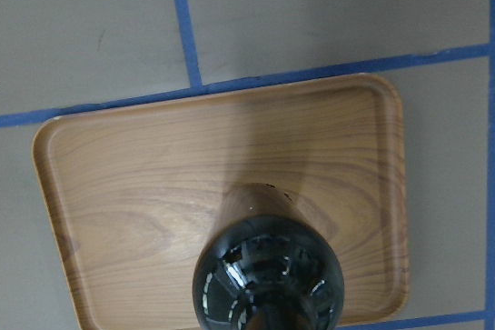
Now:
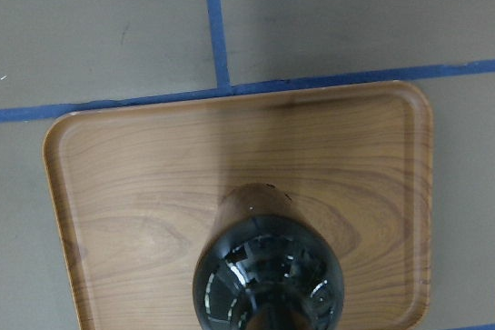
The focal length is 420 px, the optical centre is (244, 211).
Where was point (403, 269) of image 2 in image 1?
[382, 257]
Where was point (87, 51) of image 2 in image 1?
[68, 58]
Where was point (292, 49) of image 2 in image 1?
[260, 47]
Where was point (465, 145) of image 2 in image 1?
[440, 133]
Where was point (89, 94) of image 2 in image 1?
[72, 98]
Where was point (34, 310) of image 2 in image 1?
[36, 298]
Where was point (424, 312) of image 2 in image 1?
[404, 299]
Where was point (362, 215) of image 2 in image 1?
[338, 205]
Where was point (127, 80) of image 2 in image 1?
[106, 84]
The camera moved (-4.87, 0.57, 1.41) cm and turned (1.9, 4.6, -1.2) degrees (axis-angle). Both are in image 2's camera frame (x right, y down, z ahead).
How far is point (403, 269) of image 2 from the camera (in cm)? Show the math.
Match in image 1: (382, 257)
Lens distortion: small
Corrected for the turn = (382, 257) rotated by (-1.9, -4.6, 1.2) degrees = (345, 272)
Parallax in x = 345 - 403 = -58 px
Pixels from centre = 345 - 244 = 101 px
Depth = (focal length × move right - pixels from centre × move ahead) / parallax = (420 × (-4.87) - 101 × 1.41) / (-58) = (-2045.4 - 142.41) / (-58) = -2187.81 / (-58) = 37.7 cm
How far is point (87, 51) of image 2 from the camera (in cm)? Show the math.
Match in image 1: (68, 58)
Lens distortion: small
Corrected for the turn = (68, 58) rotated by (-1.9, -4.6, 1.2) degrees = (33, 64)
Parallax in x = 33 - 87 = -54 px
Pixels from centre = 33 - 244 = -211 px
Depth = (focal length × move right - pixels from centre × move ahead) / parallax = (420 × (-4.87) - (-211) × 1.41) / (-54) = (-2045.4 - (-297.51)) / (-54) = -1747.89 / (-54) = 32.4 cm
